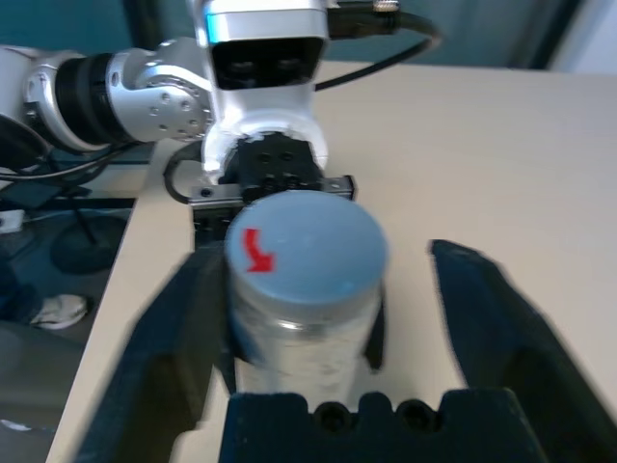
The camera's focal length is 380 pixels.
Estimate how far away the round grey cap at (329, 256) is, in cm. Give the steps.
Actual size ≈ 4.7 cm
Edge pixels: (227, 256), (387, 256)
Apparent size = 387 - 227 = 160 px
Depth = focal length · actual size / apparent size = 380 · 4.7 / 160 = 11.2 cm
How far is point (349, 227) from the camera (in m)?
0.121
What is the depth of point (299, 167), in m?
0.170
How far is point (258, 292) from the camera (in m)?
0.103
